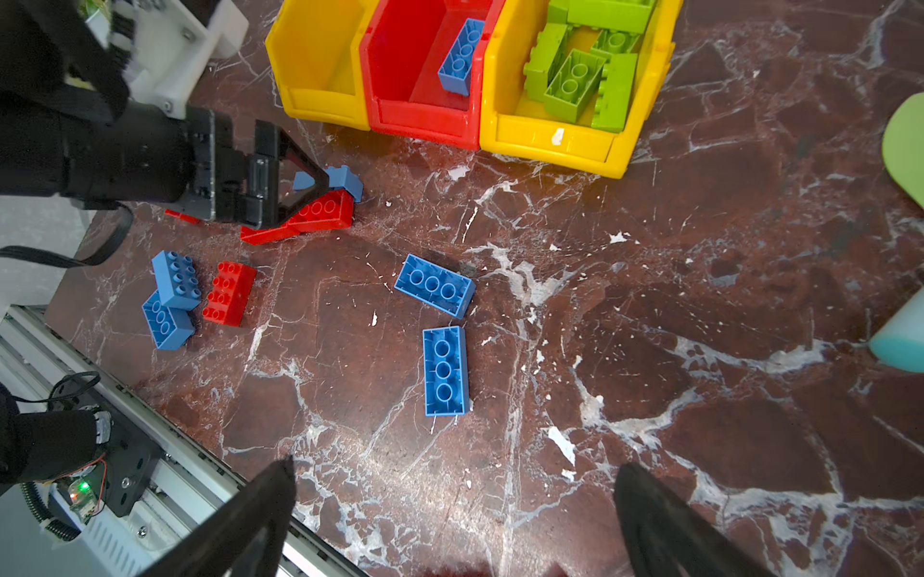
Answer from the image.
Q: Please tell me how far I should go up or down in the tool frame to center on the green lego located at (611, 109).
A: Shift 9.2 cm up.
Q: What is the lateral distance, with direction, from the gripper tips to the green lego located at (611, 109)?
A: Approximately 13.1 cm right.
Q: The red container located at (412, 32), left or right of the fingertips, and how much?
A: Close to 3.3 cm left.
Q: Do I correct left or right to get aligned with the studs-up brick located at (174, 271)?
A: It's left for the studs-up brick located at (174, 271).
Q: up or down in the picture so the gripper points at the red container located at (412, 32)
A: Camera frame says up.
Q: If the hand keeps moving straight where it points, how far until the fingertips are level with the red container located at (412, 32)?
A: The red container located at (412, 32): 34.7 cm.
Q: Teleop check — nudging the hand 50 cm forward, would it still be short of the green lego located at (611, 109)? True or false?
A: false
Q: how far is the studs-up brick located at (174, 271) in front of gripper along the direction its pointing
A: Close to 28.8 cm.
